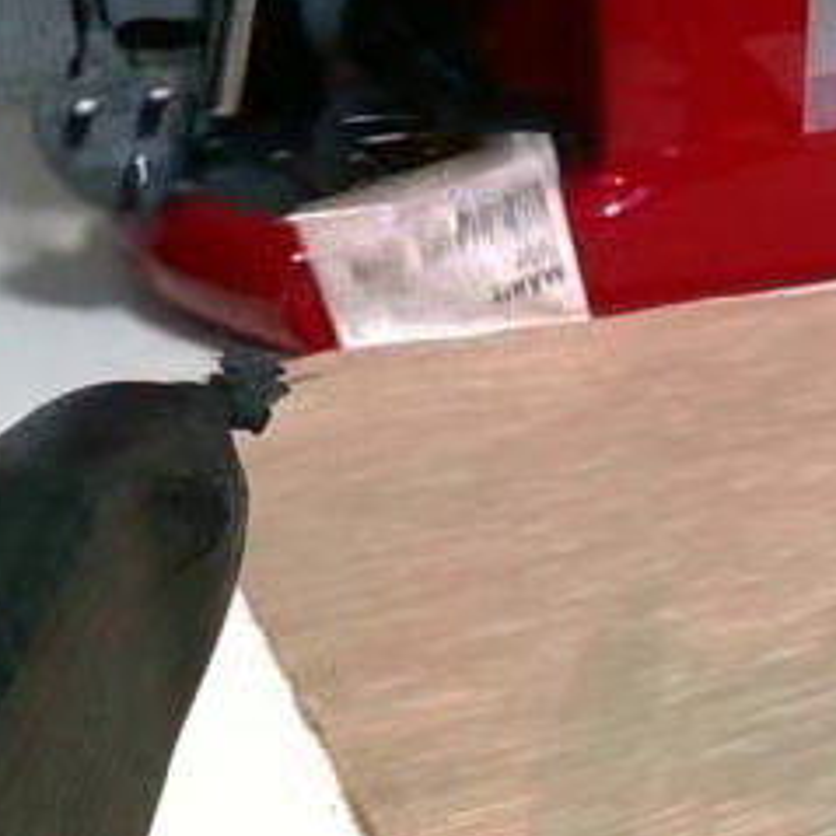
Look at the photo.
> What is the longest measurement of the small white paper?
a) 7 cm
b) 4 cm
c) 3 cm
a)
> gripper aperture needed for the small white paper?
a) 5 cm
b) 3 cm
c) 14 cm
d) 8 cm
a)
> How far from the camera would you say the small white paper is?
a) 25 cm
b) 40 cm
b)
